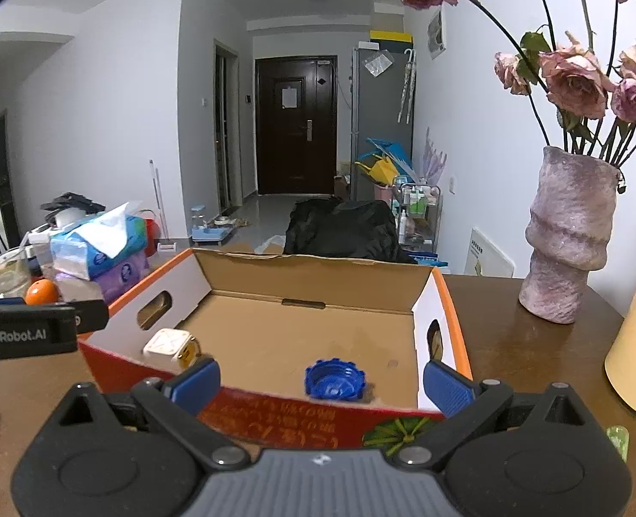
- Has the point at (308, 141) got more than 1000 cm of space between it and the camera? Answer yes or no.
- no
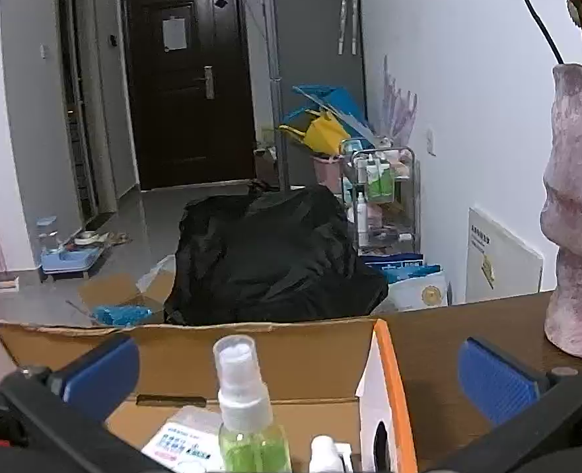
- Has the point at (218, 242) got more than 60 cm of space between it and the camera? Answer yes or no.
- yes
